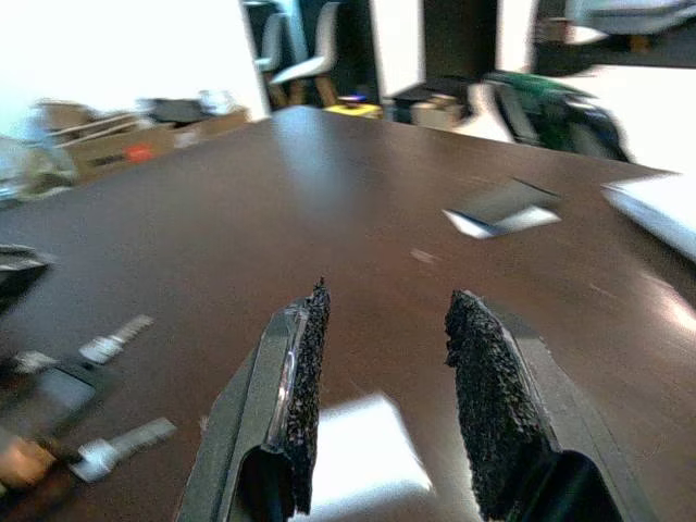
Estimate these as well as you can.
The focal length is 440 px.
For the spot at pixel (133, 334) and the spot at pixel (690, 300), whose distance to the camera is larger? Tell me briefly. Answer: Looks like the spot at pixel (133, 334).
What's the range from the camera to the spot at pixel (216, 418)? (in meters) Tell me briefly. Answer: 0.076 meters.
From where this photo was taken, how far away is the spot at pixel (599, 449)? (in meters) Tell me briefly. Answer: It's roughly 0.069 meters from the lens.
For the spot at pixel (325, 119) and the spot at pixel (83, 373), which is farther from the camera? Tell me briefly. Answer: The farther one is the spot at pixel (325, 119).
Please tell me the depth of the spot at pixel (136, 409) as seen from the camera. (in meters) Tell me briefly. Answer: Roughly 0.282 meters.
